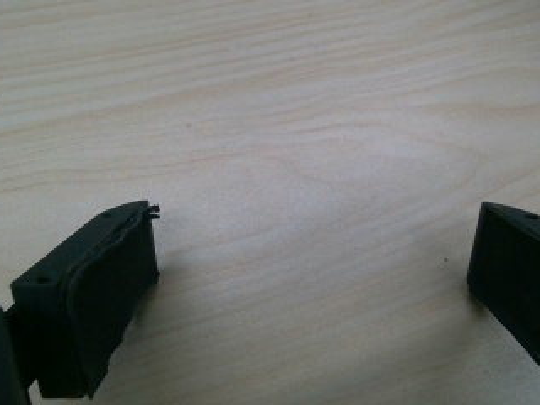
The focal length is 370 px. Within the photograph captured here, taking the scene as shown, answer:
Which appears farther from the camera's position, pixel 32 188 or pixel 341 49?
pixel 341 49

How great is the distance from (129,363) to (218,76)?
98 millimetres

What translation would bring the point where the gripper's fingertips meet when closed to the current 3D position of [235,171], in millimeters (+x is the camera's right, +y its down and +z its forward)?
(-24, -17, 3)

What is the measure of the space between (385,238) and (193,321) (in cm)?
5.8

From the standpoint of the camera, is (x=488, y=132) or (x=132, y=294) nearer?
(x=132, y=294)

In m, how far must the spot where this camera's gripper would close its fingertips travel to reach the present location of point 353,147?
0.030

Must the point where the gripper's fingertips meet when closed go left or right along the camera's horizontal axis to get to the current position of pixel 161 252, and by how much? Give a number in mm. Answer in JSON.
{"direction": "left", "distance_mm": 44}

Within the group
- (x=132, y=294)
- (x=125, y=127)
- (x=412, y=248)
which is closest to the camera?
(x=132, y=294)

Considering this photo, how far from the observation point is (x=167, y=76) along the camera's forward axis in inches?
5.36

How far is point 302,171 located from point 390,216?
3.0 cm

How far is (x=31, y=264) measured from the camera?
0.338 feet

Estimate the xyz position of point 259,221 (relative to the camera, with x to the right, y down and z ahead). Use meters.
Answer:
(-0.003, 0.006, 0.108)

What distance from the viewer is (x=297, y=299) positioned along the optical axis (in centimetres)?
9.7

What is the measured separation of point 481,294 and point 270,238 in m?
0.056

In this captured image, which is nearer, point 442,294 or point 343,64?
point 442,294

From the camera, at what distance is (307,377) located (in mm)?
88

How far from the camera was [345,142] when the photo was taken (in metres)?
0.120

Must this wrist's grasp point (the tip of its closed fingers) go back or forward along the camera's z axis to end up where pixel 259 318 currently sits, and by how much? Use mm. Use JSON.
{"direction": "back", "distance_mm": 17}

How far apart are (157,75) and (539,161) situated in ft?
0.441

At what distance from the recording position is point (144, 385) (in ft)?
0.292

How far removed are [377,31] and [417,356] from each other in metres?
0.121

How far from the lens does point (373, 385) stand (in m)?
0.087

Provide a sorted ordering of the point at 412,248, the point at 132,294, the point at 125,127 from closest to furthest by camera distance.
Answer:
the point at 132,294
the point at 412,248
the point at 125,127

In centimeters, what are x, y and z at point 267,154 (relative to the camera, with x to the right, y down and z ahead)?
(-0.1, -1.6, 11.9)

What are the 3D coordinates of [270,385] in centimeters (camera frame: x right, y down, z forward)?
(0.0, 4.4, 8.8)

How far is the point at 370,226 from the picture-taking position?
106mm

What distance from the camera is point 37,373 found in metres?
0.063
